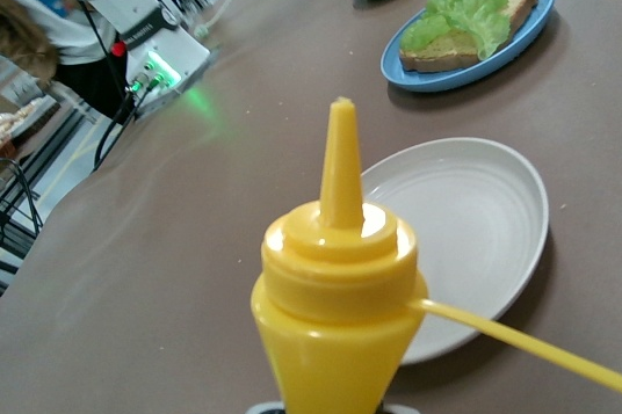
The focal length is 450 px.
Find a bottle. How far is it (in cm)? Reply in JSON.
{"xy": [335, 305], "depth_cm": 10.1}
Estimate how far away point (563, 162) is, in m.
0.332
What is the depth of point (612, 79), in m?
0.362
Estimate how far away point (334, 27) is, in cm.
77.4
